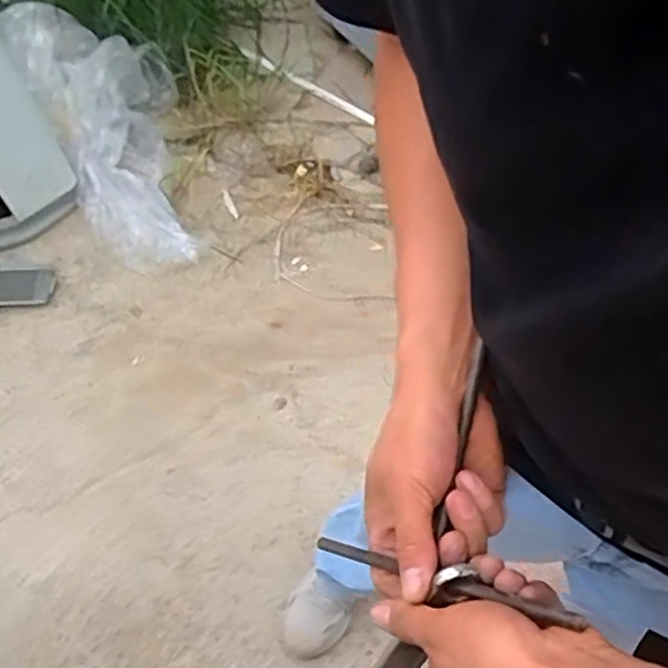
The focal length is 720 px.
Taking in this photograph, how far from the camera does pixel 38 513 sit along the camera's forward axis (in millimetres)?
1340

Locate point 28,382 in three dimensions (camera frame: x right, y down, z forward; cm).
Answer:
(-59.3, 10.1, 145.9)

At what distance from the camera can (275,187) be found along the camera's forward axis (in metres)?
1.676

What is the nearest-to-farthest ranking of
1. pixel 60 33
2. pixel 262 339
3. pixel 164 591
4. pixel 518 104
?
1. pixel 518 104
2. pixel 164 591
3. pixel 262 339
4. pixel 60 33

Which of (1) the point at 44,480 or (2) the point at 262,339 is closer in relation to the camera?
(1) the point at 44,480

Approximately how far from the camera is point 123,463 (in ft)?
4.548

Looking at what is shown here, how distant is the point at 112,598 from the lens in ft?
4.129

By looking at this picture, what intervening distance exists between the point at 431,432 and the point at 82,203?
1.402 meters

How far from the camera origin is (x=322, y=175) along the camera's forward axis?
1687 mm

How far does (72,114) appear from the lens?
64.81 inches

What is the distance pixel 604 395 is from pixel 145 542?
1.166 m

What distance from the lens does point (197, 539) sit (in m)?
1.307

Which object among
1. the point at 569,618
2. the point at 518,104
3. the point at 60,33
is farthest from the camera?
the point at 60,33

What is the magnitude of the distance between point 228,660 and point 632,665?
1.038 m

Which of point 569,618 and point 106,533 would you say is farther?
point 106,533

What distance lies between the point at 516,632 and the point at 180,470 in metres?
1.137

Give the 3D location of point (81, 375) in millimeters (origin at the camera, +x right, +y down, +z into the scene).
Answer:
(-496, 88, 1473)

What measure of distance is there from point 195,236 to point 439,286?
4.113 feet

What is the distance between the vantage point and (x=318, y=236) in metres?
1.615

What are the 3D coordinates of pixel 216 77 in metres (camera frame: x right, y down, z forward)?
(-0.255, -0.559, 1.717)

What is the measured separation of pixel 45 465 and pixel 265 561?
45.9 centimetres

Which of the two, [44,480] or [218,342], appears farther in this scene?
[218,342]

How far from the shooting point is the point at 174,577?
4.180 ft
